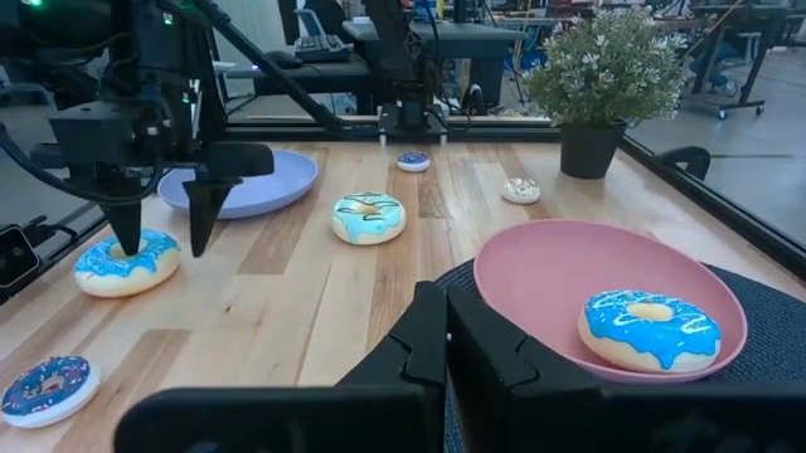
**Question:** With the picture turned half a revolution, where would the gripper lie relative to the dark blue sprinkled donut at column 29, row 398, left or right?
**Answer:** left

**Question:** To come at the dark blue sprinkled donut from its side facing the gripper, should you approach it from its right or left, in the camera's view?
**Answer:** right

